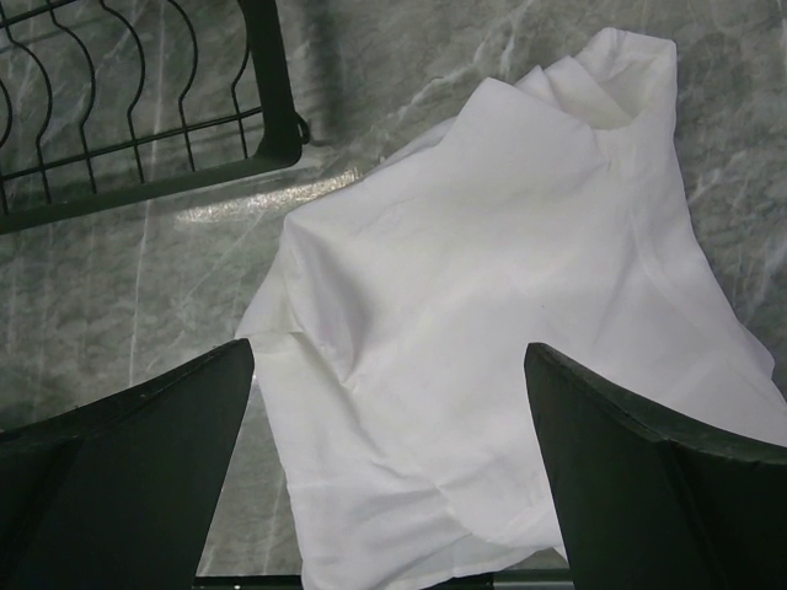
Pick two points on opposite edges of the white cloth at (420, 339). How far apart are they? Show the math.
Physical span ≈ 28.0 cm
Endpoints: (262, 389), (702, 252)
Span in the image = √((702 − 262)² + (389 − 252)²) = 461 px
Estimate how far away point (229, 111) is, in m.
0.30
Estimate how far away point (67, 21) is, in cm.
31.4
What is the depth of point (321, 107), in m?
0.29
